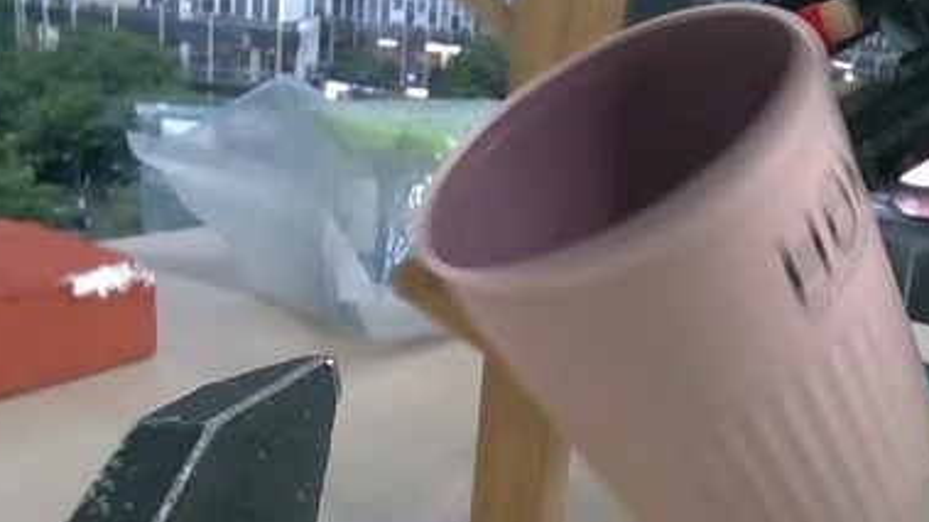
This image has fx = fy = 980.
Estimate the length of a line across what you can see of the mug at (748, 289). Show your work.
Physical size: about 7.5 cm
Edges: (507, 366), (881, 247)
Size in pixels = sqrt((881 - 507)^2 + (366 - 247)^2) = 392 px
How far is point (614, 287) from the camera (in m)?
0.158
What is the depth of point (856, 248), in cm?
17.8
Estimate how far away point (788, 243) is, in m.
0.162
